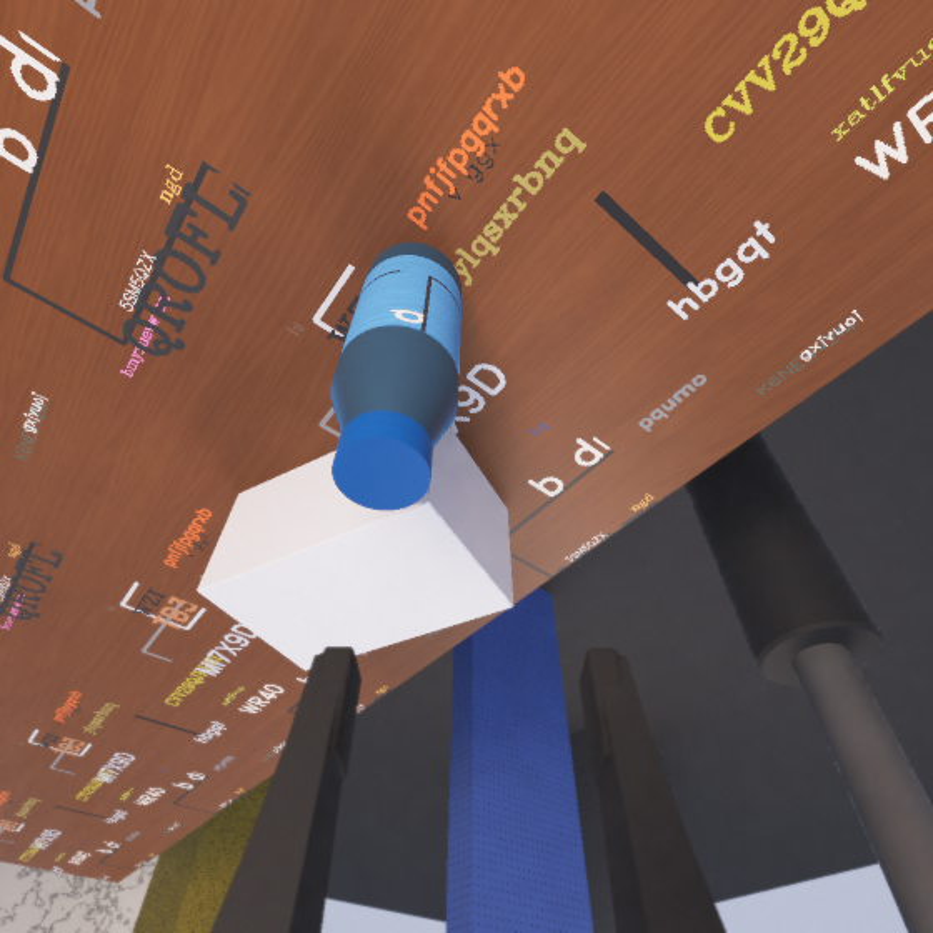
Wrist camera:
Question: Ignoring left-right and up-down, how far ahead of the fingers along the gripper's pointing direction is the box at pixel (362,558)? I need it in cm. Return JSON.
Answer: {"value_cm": 12.3}

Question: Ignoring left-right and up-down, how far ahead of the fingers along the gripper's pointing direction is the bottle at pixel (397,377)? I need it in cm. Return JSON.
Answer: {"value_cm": 9.7}

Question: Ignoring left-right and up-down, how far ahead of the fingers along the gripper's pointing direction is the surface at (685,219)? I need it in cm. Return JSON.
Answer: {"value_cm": 20.0}

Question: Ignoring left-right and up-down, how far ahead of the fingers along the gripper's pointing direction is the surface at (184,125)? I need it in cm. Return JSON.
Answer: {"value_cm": 20.1}

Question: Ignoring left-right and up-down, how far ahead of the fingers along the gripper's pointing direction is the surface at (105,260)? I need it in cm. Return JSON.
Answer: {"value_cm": 19.9}

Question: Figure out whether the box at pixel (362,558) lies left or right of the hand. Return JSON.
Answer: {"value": "left"}

